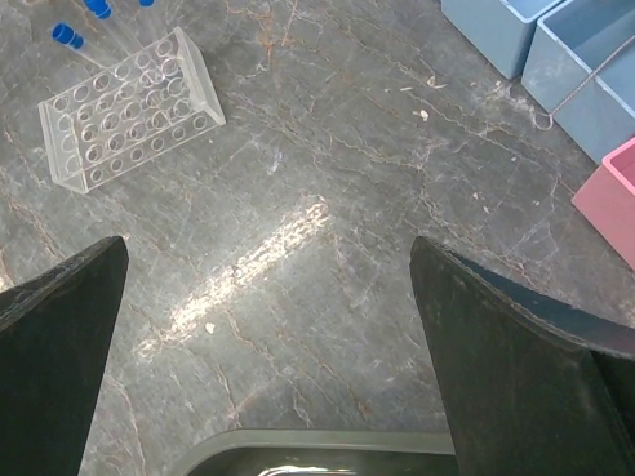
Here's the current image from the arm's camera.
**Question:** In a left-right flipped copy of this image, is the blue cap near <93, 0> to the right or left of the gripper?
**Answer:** right

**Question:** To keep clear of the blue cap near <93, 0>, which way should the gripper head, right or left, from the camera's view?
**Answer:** right

